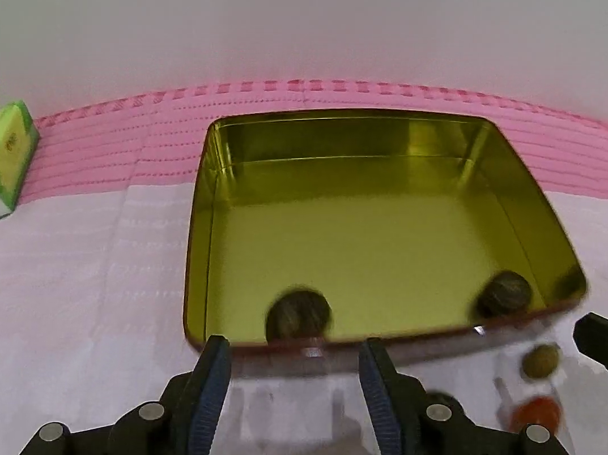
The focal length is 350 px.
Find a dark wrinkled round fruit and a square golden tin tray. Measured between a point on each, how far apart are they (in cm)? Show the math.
Dark wrinkled round fruit: pixel (302, 314), depth ~ 18.0 cm
Square golden tin tray: pixel (393, 214), depth ~ 25.3 cm
Offset in the image plane ~ 9.3 cm
Depth offset = 25.3 - 18.0 = 7.3 cm
Total distance = sqrt(offset in the image plane**2 + depth offset**2) = sqrt(9.3**2 + 7.3**2) = 11.8 cm
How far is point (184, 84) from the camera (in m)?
0.35
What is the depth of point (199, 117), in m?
0.32
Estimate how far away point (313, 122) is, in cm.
25.3
